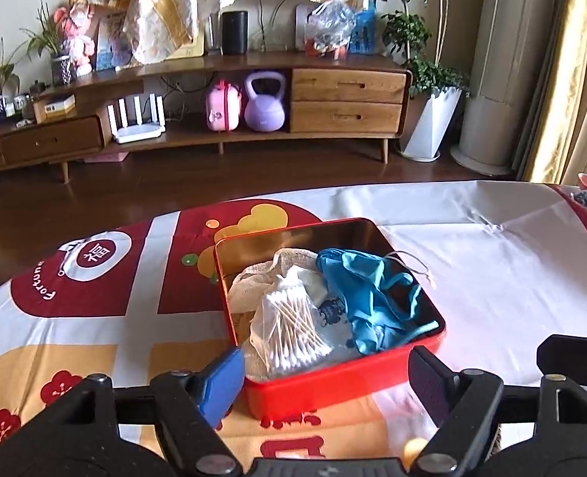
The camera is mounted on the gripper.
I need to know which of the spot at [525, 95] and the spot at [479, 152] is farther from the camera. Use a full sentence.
Comparing how far the spot at [525, 95] and the spot at [479, 152] are from the camera, the farther is the spot at [479, 152].
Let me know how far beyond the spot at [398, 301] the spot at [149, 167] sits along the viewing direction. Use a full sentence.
How much farther the spot at [149, 167] is than the spot at [398, 301] from the camera: 4.3 ft.
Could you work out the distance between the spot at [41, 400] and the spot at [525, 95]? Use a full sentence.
The spot at [41, 400] and the spot at [525, 95] sit about 6.3 ft from each other.
